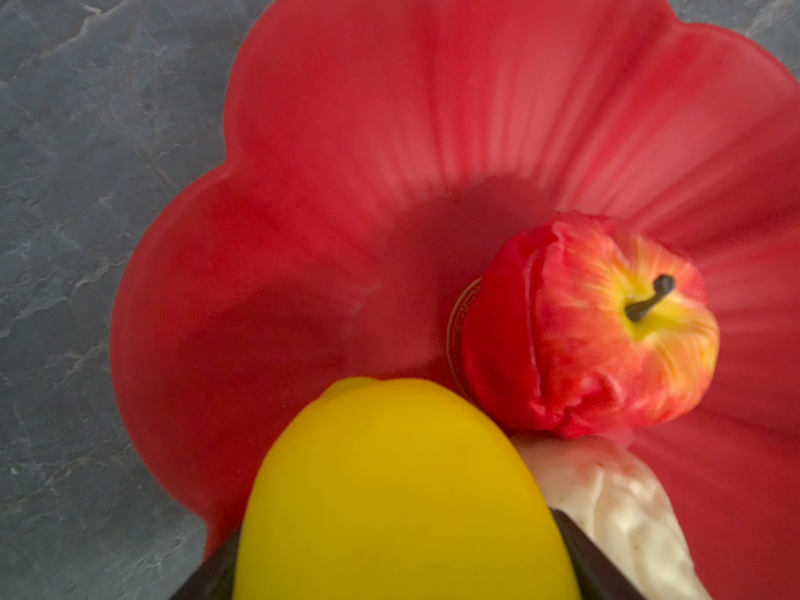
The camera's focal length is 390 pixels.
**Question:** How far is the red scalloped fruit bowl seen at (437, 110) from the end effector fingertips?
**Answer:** Roughly 13.3 centimetres.

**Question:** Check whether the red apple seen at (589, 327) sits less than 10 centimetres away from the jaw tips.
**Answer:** yep

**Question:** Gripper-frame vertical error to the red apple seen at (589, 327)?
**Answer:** Up 3.7 centimetres.

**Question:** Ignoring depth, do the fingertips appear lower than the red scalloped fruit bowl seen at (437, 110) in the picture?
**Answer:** Yep.

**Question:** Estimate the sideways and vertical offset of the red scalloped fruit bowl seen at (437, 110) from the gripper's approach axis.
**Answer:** Right 1.3 centimetres and up 8.2 centimetres.

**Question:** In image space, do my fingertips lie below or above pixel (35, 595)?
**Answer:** Above.

